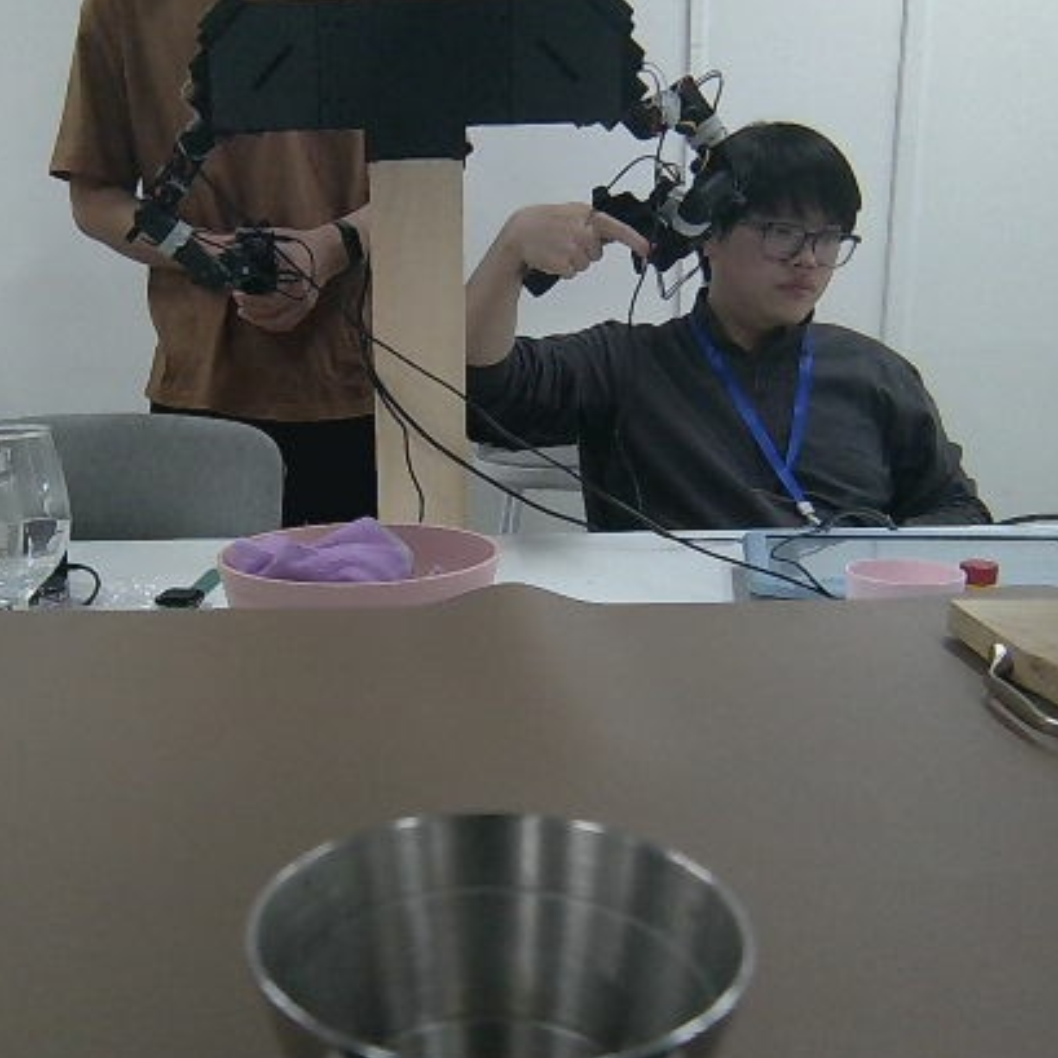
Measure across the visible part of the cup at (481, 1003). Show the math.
Actual size ≈ 4.0 cm
Edges: (272, 1003), (733, 1003)
Apparent size = 733 - 272 = 461 px
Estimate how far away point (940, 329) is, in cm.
246.2
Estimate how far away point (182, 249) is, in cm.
142.3
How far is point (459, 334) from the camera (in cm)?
122.0
